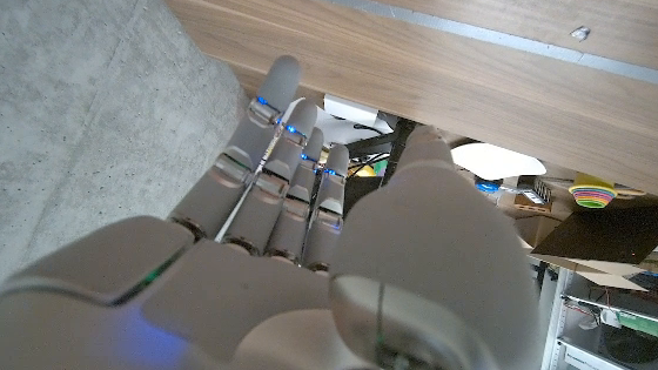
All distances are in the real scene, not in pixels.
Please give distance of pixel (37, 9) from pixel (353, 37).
about 42.1 centimeters
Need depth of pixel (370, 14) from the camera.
about 37.8 centimeters
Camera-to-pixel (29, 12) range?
about 33.8 centimeters
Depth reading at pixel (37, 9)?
about 34.3 centimeters
